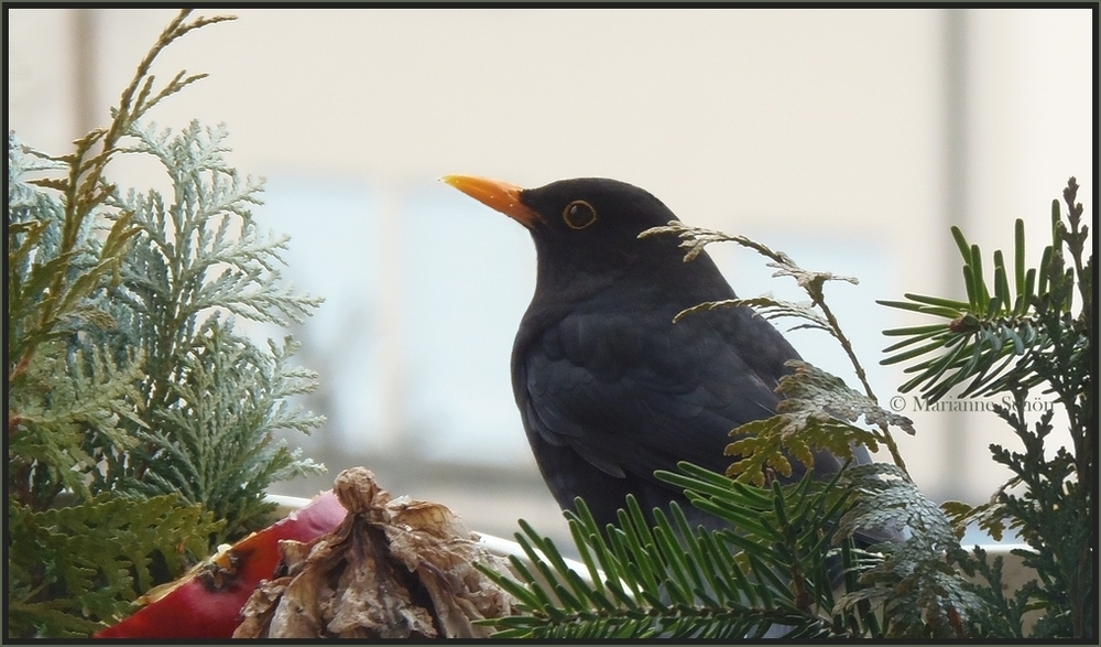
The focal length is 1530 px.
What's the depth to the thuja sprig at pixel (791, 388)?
Depth: 360 millimetres.
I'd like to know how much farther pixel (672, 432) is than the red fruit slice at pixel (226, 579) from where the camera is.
By about 172 millimetres.
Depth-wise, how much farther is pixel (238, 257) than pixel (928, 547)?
The gap is 132 millimetres.
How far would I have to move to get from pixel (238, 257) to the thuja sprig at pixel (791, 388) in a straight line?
196 millimetres or so.
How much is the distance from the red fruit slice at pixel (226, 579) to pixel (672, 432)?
~219 millimetres
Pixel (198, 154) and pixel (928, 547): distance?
My estimate is 264 millimetres.
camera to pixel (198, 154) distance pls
487 millimetres or so.
